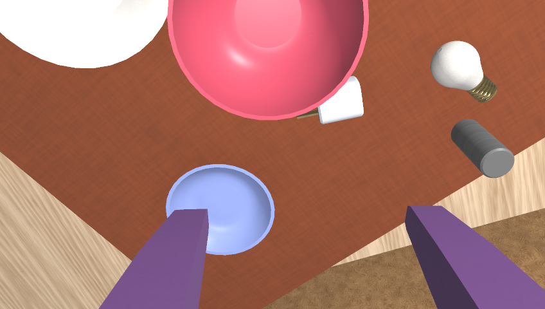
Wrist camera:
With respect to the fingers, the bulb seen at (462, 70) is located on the right.
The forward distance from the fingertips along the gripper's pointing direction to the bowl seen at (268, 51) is 24 centimetres.
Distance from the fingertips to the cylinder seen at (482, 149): 26 centimetres.
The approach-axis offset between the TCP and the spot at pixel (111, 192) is 24 centimetres.
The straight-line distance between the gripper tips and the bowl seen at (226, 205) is 29 centimetres.
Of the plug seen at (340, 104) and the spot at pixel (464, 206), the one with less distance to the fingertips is the plug seen at (340, 104).
